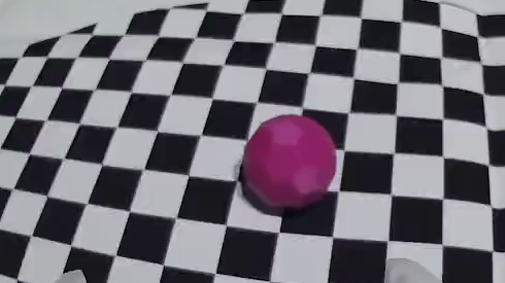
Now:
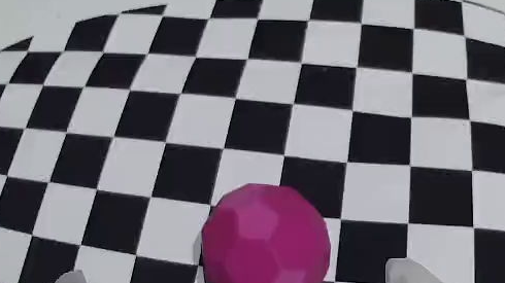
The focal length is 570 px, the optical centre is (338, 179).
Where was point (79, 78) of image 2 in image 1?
[140, 54]
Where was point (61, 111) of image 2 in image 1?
[125, 78]
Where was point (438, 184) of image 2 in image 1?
[417, 128]
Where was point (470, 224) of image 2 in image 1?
[441, 156]
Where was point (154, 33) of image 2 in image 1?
[200, 23]
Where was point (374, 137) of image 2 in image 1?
[370, 96]
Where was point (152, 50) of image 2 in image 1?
[199, 36]
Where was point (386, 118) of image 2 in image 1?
[379, 84]
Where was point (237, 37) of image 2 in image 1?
[266, 27]
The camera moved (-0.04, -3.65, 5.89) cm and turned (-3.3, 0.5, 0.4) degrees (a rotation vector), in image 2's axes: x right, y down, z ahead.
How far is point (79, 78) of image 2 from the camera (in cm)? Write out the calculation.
Same point in image 1: (140, 54)
Lens distortion: too large to triangulate
Depth: about 19.5 cm
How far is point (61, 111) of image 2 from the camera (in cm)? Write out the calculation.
Same point in image 1: (125, 78)
Lens distortion: too large to triangulate
Depth: about 18.6 cm
